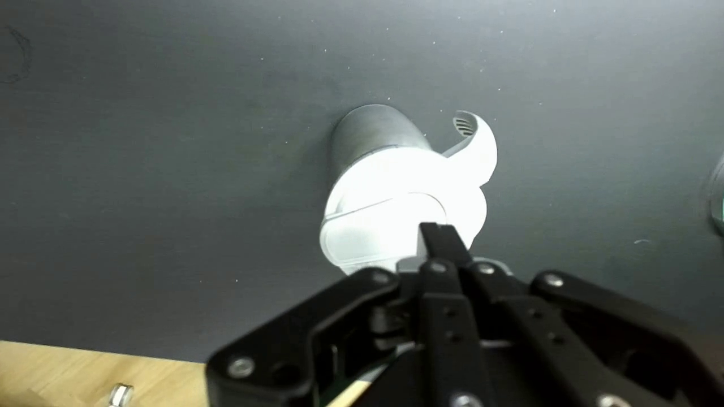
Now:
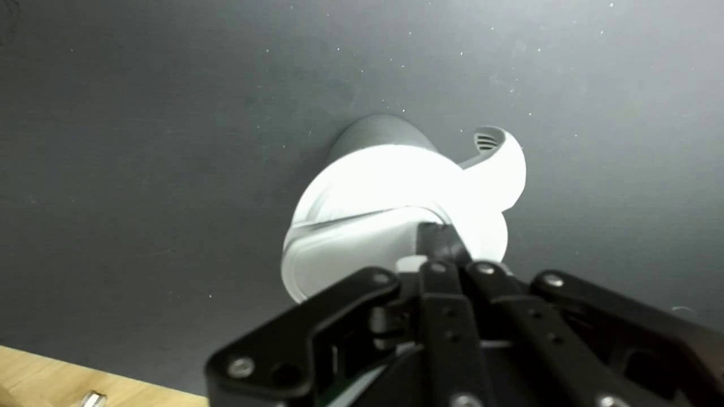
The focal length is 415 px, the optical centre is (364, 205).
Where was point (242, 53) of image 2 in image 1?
[240, 63]
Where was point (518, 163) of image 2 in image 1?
[491, 147]
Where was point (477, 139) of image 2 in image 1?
[456, 122]
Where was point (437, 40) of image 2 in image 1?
[412, 33]
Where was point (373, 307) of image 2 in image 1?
on the gripper
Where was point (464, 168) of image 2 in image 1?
[447, 157]
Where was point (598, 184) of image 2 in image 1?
[563, 144]
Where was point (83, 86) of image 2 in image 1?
[99, 108]
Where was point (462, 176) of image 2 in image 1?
[447, 165]
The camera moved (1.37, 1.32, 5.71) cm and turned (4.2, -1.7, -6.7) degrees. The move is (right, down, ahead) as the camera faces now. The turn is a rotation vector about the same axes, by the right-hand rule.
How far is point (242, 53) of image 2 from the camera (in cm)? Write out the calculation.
Match in image 1: (240, 63)
Lens distortion: small
Corrected for the turn = (240, 63) rotated by (-4.2, 1.7, 6.7) degrees = (271, 85)
Shift in y = 85 - 53 = 32 px
Pixels from centre = 85 - 205 = -120 px
Depth = (focal length * move down - pixels from centre * move ahead) / shift = (415 * 1.32 - (-120) * 5.71) / 32 = (547.8 - (-685.2)) / 32 = 1233 / 32 = 38.5 cm
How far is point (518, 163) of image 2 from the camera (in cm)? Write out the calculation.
Match in image 1: (491, 147)
Lens distortion: small
Corrected for the turn = (491, 147) rotated by (-4.2, 1.7, 6.7) degrees = (508, 193)
Shift in y = 193 - 163 = 30 px
Pixels from centre = 193 - 205 = -12 px
Depth = (focal length * move down - pixels from centre * move ahead) / shift = (415 * 1.32 - (-12) * 5.71) / 30 = (547.8 - (-68.52)) / 30 = 616.32 / 30 = 20.5 cm
